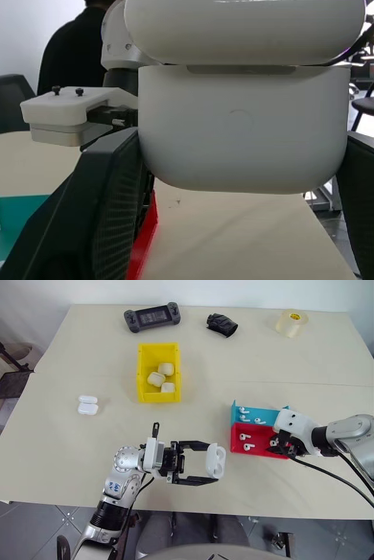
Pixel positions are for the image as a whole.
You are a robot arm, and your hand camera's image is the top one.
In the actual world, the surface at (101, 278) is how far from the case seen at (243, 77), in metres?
Approximately 0.05 metres.
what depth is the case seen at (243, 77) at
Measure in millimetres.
Approximately 84 millimetres.
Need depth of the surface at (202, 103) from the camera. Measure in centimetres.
Approximately 9 centimetres.
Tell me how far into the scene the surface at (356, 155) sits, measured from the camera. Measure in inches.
Approximately 3 inches.
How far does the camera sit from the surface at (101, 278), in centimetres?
Approximately 7 centimetres.
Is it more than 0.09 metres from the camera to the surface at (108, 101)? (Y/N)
Y.
